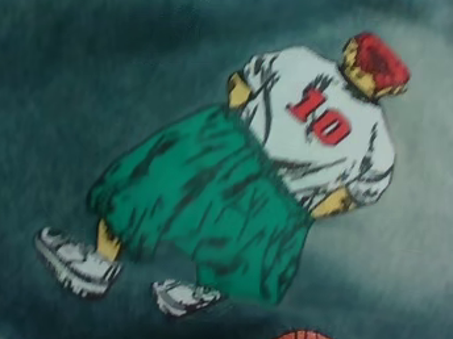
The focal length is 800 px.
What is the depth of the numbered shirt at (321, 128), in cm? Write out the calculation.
True size ≈ 5.6 cm
Opposite edges: (273, 53), (368, 202)
Size in the image = √((368 − 273)² + (202 − 53)²) = 177 px
Distance from the camera = focal length × true size ÷ size in the image = 800 × 5.6 ÷ 177 = 25.3 cm
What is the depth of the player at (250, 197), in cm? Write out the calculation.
True size ≈ 5.2 cm
Opposite edges: (189, 117), (298, 260)
Size in the image = √((298 − 189)² + (260 − 117)²) = 180 px
Distance from the camera = focal length × true size ÷ size in the image = 800 × 5.2 ÷ 180 = 23.1 cm
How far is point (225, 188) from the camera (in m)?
0.229
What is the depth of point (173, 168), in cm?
22.4
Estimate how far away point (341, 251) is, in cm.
23.9
